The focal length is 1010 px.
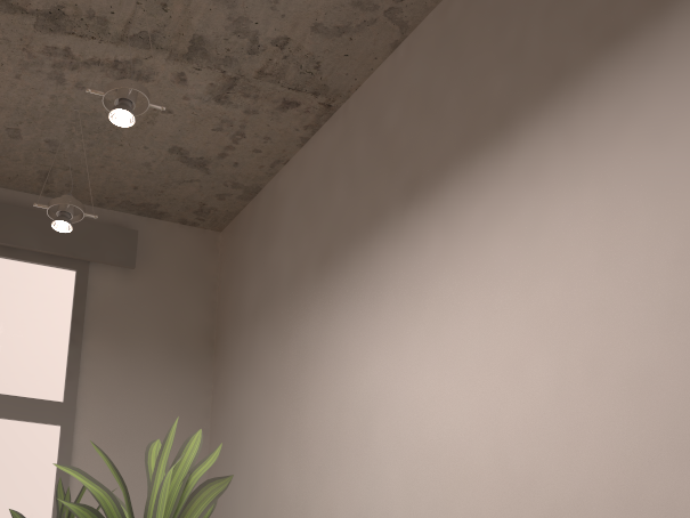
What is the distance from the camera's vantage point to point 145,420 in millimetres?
4212

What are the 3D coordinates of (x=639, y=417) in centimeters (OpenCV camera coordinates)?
(57, 31, 201)

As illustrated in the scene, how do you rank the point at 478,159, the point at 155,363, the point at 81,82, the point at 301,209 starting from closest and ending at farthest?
the point at 478,159 → the point at 81,82 → the point at 301,209 → the point at 155,363

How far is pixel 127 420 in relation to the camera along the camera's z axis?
4173 mm

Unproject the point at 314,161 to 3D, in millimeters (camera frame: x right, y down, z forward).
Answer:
(-117, -358, 3805)

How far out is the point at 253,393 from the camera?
3.93 m

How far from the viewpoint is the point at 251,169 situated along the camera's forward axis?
4.11 m

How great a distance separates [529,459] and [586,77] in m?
0.87

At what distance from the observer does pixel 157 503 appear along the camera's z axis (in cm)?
237

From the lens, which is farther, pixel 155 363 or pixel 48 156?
pixel 155 363

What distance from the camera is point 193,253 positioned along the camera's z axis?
4585 mm

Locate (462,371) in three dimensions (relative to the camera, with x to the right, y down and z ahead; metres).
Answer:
(0.30, 0.29, 2.61)

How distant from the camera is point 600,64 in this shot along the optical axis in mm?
2368

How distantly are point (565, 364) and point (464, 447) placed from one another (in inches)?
16.2

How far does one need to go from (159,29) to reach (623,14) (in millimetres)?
1508

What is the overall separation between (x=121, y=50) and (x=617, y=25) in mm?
1671

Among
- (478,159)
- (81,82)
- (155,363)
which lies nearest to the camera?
(478,159)

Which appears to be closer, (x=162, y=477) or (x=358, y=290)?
(x=162, y=477)

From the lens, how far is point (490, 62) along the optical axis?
2.80 meters

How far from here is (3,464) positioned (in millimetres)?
3870

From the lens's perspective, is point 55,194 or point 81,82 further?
point 55,194

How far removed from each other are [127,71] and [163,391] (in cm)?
147

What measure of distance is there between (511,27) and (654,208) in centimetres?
82
